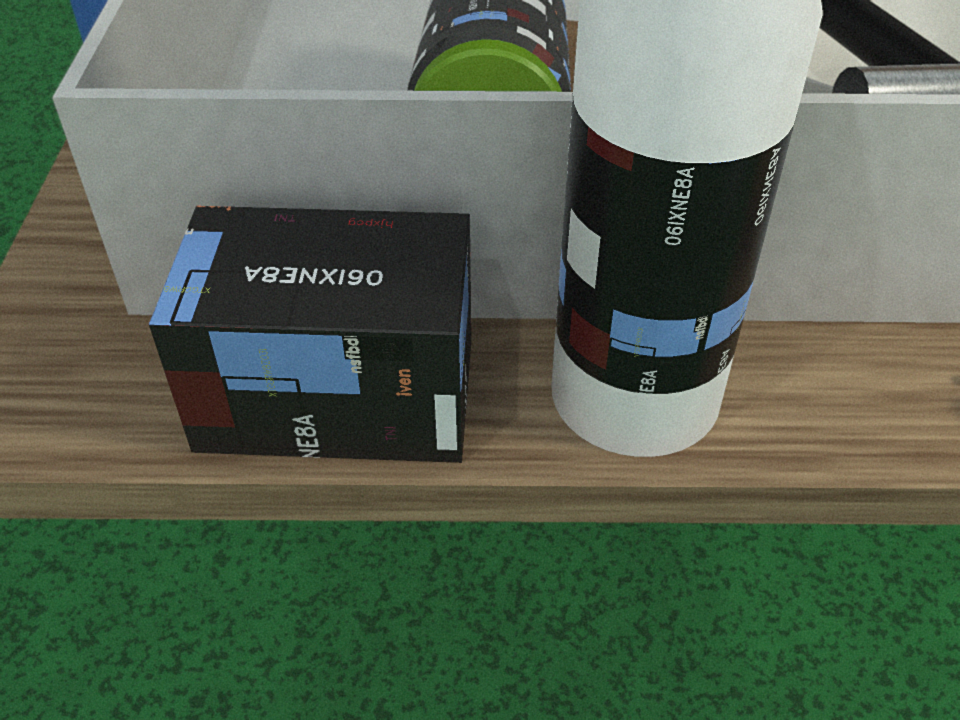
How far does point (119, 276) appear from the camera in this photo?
0.471m

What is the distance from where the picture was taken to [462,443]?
422 mm

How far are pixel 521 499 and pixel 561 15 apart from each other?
0.256m

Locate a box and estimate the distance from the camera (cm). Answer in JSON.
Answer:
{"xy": [319, 333], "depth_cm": 37.3}

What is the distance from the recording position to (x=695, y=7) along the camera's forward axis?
288 mm

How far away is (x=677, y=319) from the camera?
369 millimetres

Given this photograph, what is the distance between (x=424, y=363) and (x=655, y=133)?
0.408ft

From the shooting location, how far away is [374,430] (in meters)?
0.412

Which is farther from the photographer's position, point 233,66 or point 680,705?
point 680,705

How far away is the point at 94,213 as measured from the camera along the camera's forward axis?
444 millimetres

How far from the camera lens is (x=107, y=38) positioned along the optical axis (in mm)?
441

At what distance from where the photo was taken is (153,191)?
435mm

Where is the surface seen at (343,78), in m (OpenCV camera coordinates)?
(-0.086, -0.178, 0.633)

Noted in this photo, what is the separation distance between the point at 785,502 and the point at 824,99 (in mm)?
167

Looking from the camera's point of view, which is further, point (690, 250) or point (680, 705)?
point (680, 705)

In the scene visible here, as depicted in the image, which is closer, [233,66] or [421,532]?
[233,66]

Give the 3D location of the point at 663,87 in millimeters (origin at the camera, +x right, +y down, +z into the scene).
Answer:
(55, -82, 303)

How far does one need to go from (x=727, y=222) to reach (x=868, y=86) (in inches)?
5.56
